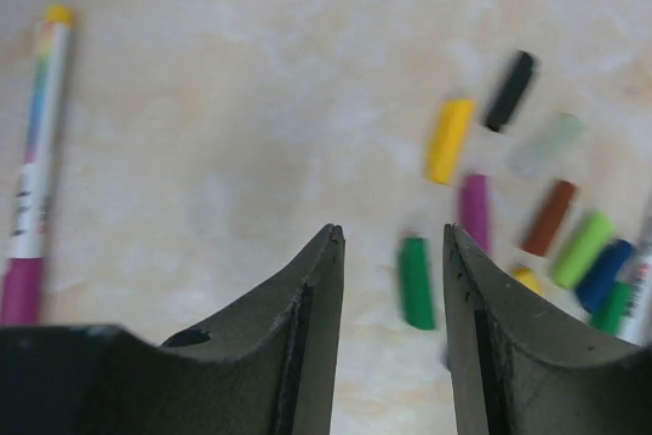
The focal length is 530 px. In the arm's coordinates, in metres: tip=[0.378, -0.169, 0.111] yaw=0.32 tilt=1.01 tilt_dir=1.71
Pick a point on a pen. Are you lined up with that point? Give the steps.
Pen: pixel (22, 280)
Spot straight below the gripper: (336, 236)
Gap right in the picture ≈ -0.121 m
Gap up in the picture ≈ -0.017 m
Picture right, in the arm's axes = (cos(yaw), sin(yaw)) = (cos(0.32), sin(0.32)) = (0.949, 0.315)
Picture up, in the arm's axes = (-sin(yaw), cos(yaw)) = (-0.315, 0.949)
Move = gap right × picture right + gap up × picture up = -0.121 × (0.949, 0.315) + (-0.017) × (-0.315, 0.949) = (-0.109, -0.054) m
Goal = tip + move = (0.378, -0.169) + (-0.109, -0.054) = (0.269, -0.223) m
Distance to move = √((-0.109)² + (-0.054)²) = 0.122 m
Lined up (within 0.02 m)? 0.122 ≥ 0.02, so no
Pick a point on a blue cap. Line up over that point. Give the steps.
Blue cap: pixel (593, 291)
Spot straight below the gripper: (336, 236)
Gap right in the picture ≈ 0.128 m
Gap up in the picture ≈ -0.028 m
Picture right, in the arm's axes = (cos(yaw), sin(yaw)) = (cos(0.32), sin(0.32)) = (0.949, 0.315)
Picture up, in the arm's axes = (-sin(yaw), cos(yaw)) = (-0.315, 0.949)
Move = gap right × picture right + gap up × picture up = 0.128 × (0.949, 0.315) + (-0.028) × (-0.315, 0.949) = (0.130, 0.014) m
Goal = tip + move = (0.378, -0.169) + (0.130, 0.014) = (0.508, -0.155) m
Distance to move = √(0.130² + 0.014²) = 0.131 m
Lined up already (within 0.02 m)? 0.131 ≥ 0.02, so no
